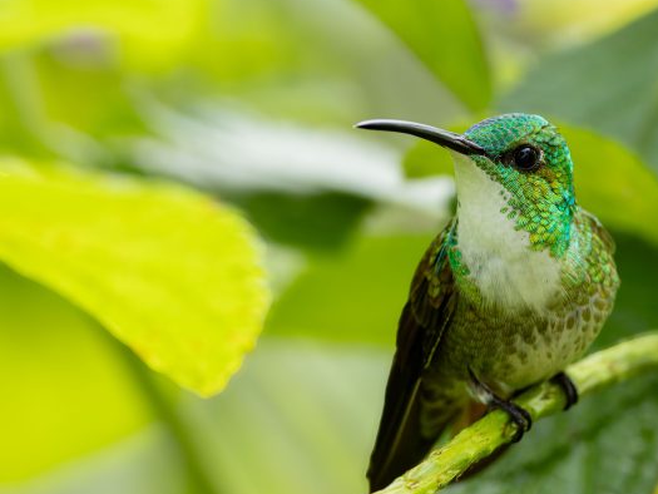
The hummingbird located at (495, 286) is at a depth of 281 mm.
The surface at (16, 228) is at a depth of 272 mm.
The surface at (204, 315) is at a depth of 277 mm.
The surface at (113, 194) is at a depth of 280 mm.
The surface at (161, 291) is at a depth of 280 mm.
